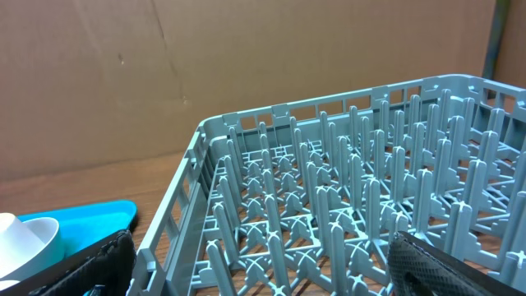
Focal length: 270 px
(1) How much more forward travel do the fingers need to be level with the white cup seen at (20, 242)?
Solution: 17.7 cm.
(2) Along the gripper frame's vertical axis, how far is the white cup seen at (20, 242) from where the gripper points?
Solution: Down: 17.6 cm.
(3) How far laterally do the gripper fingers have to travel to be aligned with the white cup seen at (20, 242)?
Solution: Left: 30.1 cm.
